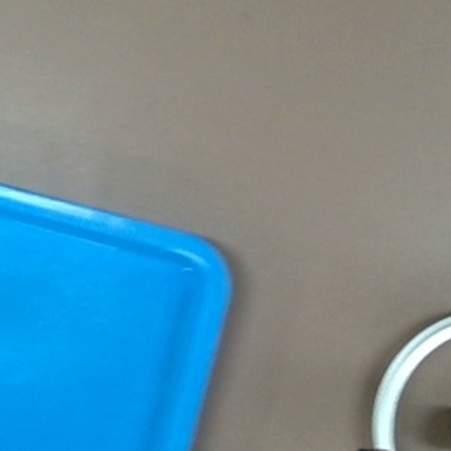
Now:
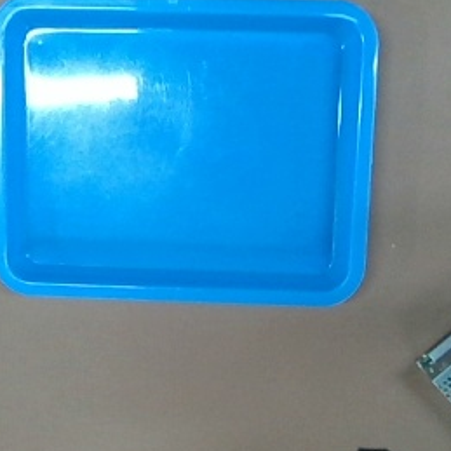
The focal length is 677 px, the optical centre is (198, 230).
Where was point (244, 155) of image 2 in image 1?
[48, 384]
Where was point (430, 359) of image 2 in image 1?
out of view
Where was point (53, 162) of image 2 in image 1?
out of view
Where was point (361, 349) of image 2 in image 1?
out of view
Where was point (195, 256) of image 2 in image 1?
out of view
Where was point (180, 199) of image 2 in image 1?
out of view
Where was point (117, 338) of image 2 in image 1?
out of view
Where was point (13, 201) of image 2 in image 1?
out of view
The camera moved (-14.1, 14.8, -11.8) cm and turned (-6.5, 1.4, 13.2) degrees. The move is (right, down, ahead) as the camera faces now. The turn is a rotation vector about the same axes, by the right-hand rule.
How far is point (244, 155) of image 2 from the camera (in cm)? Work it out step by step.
In image 1: (48, 384)
Lens distortion: small
With the camera's turn undone = (48, 384) rotated by (6.5, -1.4, -13.2) degrees = (64, 337)
Disparity in y = 337 - 155 = 182 px
Pixels from centre = 337 - 230 = 107 px
Depth = (focal length * move down - pixels from centre * move ahead) / disparity = (677 * 14.8 - 107 * (-11.8)) / 182 = (10019.6 - (-1262.6)) / 182 = 11282.2 / 182 = 62.0 cm
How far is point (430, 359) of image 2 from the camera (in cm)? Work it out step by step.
In image 1: out of view, so can't triangulate
Depth by eye ≈ 62.3 cm
